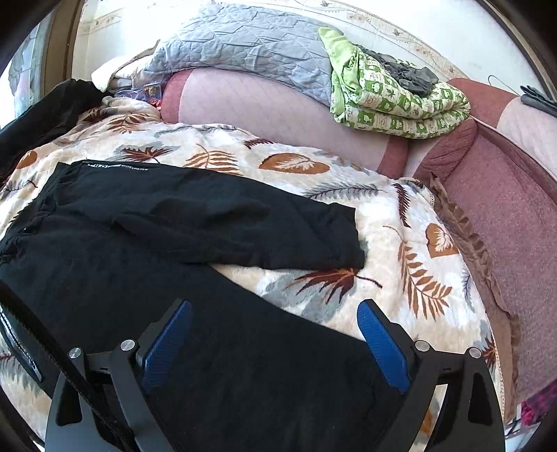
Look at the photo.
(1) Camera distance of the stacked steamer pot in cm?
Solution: No stacked steamer pot in this image
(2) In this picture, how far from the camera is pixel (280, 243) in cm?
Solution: Around 25.2 centimeters
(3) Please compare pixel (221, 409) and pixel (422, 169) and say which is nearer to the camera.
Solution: Pixel (221, 409)
